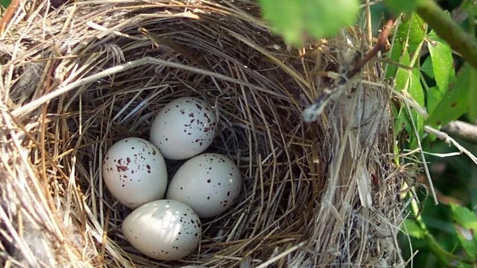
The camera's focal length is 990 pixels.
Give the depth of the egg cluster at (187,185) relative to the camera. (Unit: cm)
approximately 26.1 centimetres
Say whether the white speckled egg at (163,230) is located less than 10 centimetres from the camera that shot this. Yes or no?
no
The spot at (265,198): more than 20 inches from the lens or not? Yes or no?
no
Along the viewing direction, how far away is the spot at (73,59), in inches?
approximately 9.0 inches
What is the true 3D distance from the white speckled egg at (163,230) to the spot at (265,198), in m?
approximately 0.029 metres
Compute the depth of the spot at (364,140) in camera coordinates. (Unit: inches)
approximately 8.3 inches
